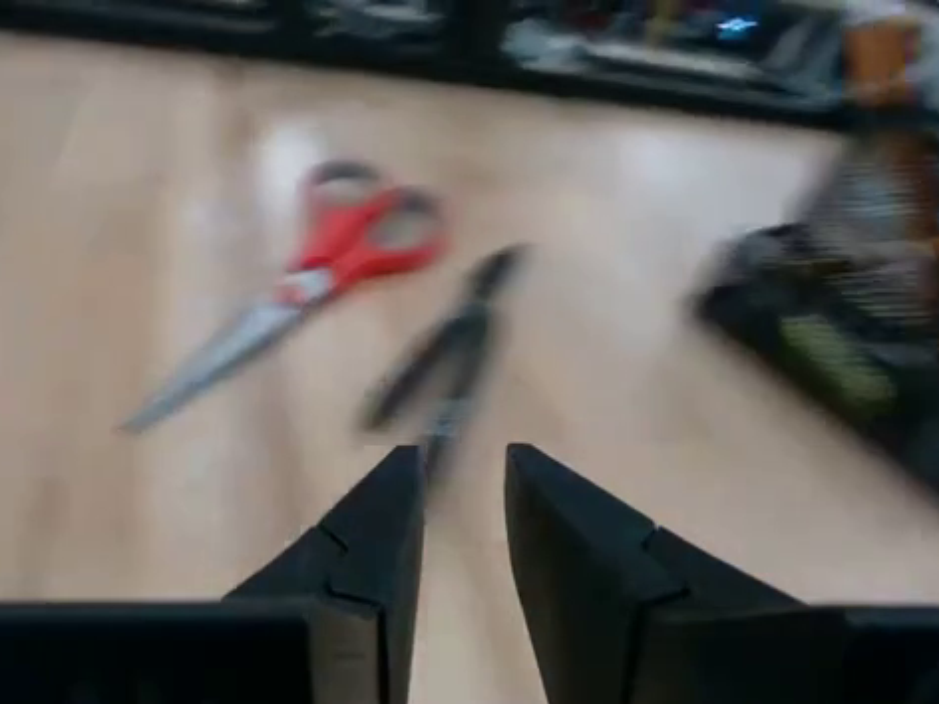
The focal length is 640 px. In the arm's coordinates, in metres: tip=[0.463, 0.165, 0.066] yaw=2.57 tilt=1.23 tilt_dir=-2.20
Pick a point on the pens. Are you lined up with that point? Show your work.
Pens: pixel (462, 354)
Where the gripper would land if lowered straight down: (395, 664)
Gap right in the picture ~ 0.025 m
Gap up in the picture ~ 0.118 m
Picture right, in the arm's axes = (cos(yaw), sin(yaw)) = (cos(2.57), sin(2.57)) = (-0.841, 0.541)
Picture up, in the arm's axes = (-sin(yaw), cos(yaw)) = (-0.541, -0.841)
Move = gap right * picture right + gap up * picture up = 0.025 * (-0.841, 0.541) + 0.118 * (-0.541, -0.841) = (-0.085, -0.086) m
Target = tip + move = (0.463, 0.165) + (-0.085, -0.086) = (0.378, 0.079) m
Distance to move = sqrt((-0.085)**2 + (-0.086)**2) = 0.121 m
Lined up (within 0.02 m)? 0.121 >= 0.02, so no
